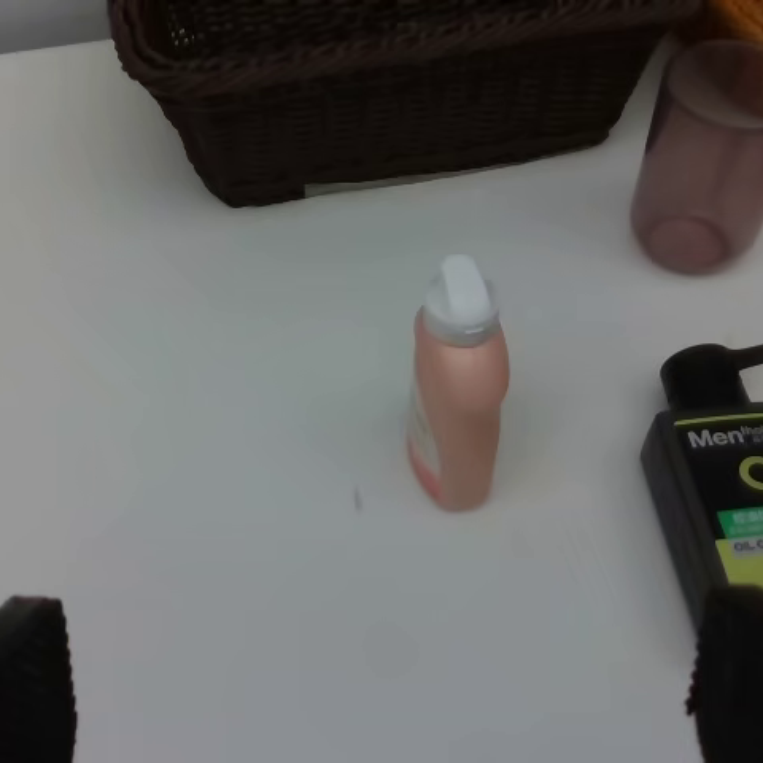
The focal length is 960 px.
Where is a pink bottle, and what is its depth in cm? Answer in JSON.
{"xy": [458, 399], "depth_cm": 35.6}
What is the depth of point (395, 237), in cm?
52.1
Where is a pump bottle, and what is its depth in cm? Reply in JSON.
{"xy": [760, 485], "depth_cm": 37.7}
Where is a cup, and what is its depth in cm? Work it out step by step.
Position in the image: (716, 167)
Opposite edges: (659, 266), (759, 46)
Size in the image = √((759 - 659)² + (266 - 46)²) = 242 px
True size ≈ 11.2 cm
Distance from the camera = focal length × true size / size in the image = 960 × 11.2 / 242 = 44.4 cm
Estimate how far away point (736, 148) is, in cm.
42.4
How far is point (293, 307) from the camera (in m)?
0.492
